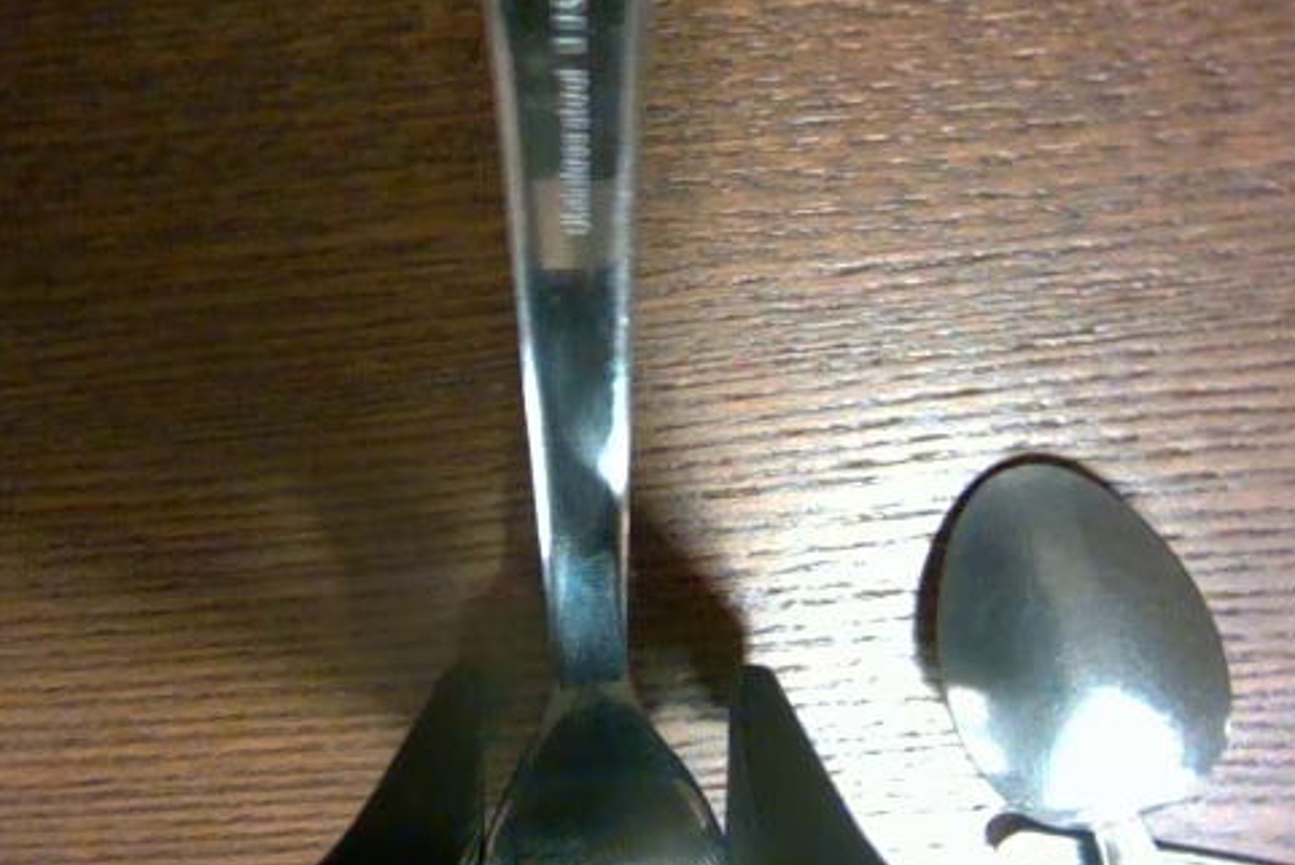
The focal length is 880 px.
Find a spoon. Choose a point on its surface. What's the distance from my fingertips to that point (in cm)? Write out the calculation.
Where the fingertips would meet: pixel (593, 711), depth ≈ 9.5 cm
Spoon: pixel (1078, 637), depth ≈ 8.9 cm
Forward = object depth − fingertip depth = 8.9 − 9.5 = -0.6 cm
Right of the fingertips ≈ 5.0 cm
Down from the fingertips ≈ -1.0 cm
Distance = √(forward² + right² + down²) = √((-0.6)² + 5.0² + (-1.0)²) = 5.1 cm
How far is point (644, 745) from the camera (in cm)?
7.4
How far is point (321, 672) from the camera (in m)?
0.097
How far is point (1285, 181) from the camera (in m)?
0.080
